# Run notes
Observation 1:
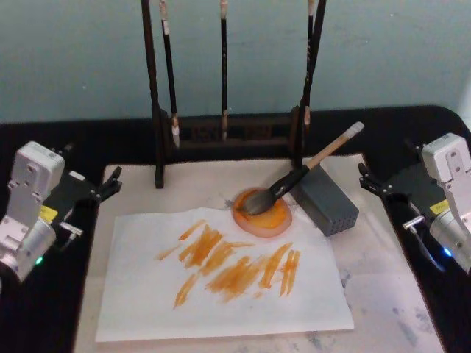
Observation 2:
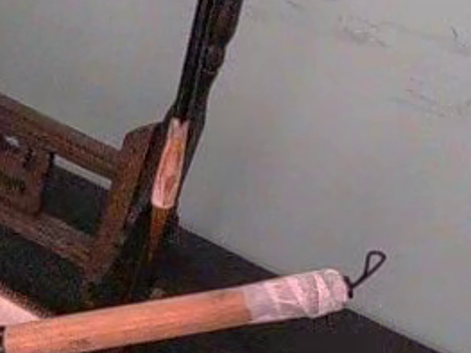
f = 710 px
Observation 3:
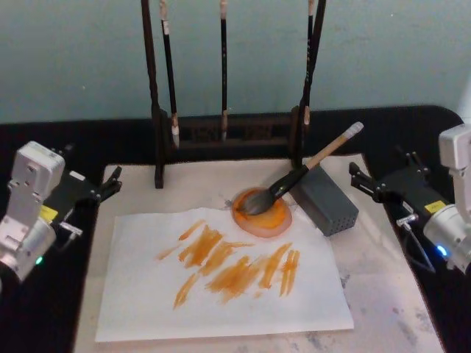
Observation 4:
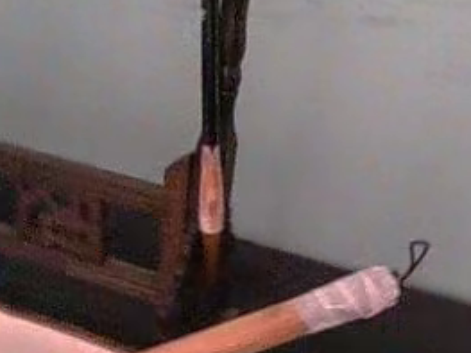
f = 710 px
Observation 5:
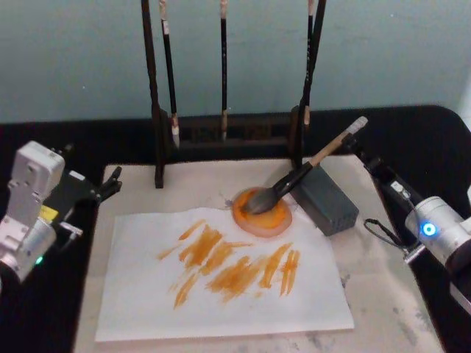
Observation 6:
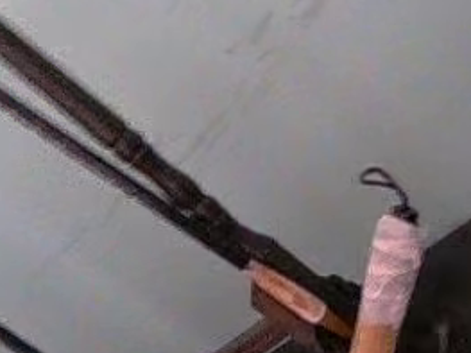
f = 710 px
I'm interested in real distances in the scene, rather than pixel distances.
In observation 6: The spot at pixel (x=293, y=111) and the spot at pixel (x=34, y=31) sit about one hundred sixty-seven millimetres from each other.
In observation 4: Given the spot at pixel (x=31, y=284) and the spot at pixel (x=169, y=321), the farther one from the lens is the spot at pixel (x=31, y=284).
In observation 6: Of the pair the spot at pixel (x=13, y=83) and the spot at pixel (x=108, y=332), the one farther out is the spot at pixel (x=108, y=332).
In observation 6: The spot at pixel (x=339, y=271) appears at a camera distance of five hundred three millimetres.
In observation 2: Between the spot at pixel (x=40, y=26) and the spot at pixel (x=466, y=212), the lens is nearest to the spot at pixel (x=466, y=212).
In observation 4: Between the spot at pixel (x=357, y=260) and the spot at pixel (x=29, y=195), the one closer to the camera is the spot at pixel (x=29, y=195).
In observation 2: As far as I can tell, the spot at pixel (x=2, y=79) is five hundred fifteen millimetres from the camera.
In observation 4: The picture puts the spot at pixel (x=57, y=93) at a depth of five hundred twenty-one millimetres.
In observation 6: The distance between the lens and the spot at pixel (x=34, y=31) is four hundred fifty-two millimetres.
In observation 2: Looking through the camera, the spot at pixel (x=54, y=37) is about four hundred ninety millimetres away.
